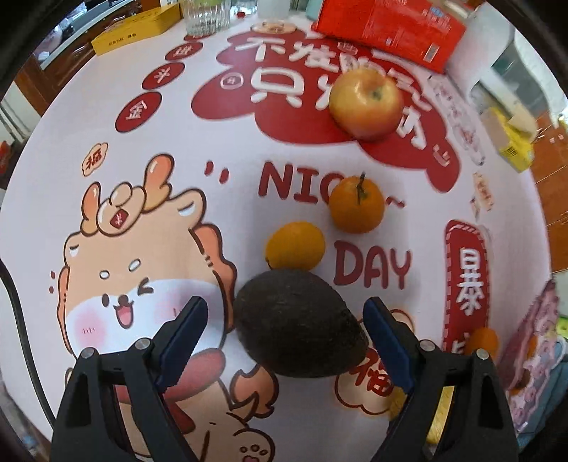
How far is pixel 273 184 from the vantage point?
157 millimetres

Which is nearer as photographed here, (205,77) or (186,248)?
(186,248)

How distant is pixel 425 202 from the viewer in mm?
173

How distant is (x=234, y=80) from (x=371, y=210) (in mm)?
192

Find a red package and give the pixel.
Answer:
(391, 32)

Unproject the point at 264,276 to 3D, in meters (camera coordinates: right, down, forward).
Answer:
(-0.009, 0.017, 0.104)

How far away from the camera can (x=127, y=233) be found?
13.5cm

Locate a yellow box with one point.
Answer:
[135,28]

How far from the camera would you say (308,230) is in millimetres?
126

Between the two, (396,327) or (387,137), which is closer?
(396,327)

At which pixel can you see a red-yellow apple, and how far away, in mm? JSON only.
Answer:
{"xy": [365, 102], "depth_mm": 137}

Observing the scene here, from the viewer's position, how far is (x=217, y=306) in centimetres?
13.3

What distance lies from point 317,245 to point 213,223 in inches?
2.85

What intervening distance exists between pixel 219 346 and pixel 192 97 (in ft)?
0.733

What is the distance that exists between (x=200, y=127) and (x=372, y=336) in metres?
0.200

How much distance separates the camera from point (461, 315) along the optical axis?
152 millimetres

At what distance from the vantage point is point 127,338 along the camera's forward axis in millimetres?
118

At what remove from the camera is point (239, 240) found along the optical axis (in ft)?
0.475

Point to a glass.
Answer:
(207, 17)

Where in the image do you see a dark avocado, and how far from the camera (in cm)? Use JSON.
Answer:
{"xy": [300, 323], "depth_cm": 8.9}

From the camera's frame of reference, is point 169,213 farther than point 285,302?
Yes

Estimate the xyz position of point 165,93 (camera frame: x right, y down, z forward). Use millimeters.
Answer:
(-126, -158, 170)
